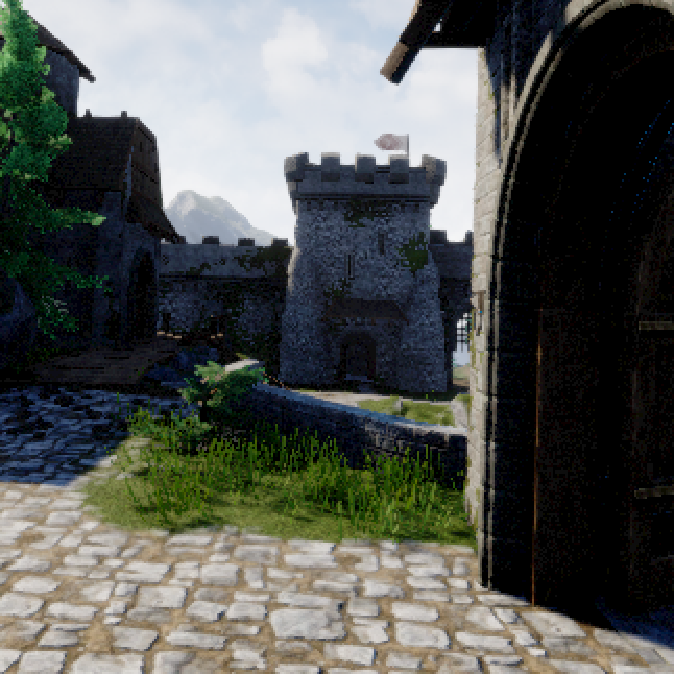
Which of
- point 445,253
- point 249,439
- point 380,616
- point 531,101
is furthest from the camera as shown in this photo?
point 445,253

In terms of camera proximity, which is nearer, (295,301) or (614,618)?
(614,618)

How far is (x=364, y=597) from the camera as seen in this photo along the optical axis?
17.2 feet

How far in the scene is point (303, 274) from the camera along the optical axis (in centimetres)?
4950

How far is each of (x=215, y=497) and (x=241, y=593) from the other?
2.36 meters

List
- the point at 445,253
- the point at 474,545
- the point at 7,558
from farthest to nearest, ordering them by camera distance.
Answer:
1. the point at 445,253
2. the point at 474,545
3. the point at 7,558

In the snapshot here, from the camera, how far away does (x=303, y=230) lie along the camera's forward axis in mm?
49858

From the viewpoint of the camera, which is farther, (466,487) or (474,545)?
(466,487)

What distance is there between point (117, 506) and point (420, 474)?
3509 mm

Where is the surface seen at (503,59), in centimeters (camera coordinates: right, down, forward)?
(138, -236, 561)

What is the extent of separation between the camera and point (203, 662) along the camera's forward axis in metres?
4.16

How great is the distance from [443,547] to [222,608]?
2.31 m

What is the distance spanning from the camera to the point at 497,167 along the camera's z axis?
238 inches

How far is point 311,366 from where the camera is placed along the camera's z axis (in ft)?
162

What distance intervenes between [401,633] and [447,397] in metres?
43.4

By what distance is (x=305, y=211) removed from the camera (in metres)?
49.8

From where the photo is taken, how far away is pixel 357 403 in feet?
84.7

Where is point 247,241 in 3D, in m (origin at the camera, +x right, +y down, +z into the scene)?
(-7.95, -8.47, 56.56)

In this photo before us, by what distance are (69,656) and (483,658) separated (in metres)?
2.55

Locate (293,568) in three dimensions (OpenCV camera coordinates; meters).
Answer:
(-0.39, 1.86, 5.65)

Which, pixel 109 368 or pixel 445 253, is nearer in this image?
pixel 109 368

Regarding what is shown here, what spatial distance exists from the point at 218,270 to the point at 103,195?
28663 millimetres

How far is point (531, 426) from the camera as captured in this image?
5.41 m
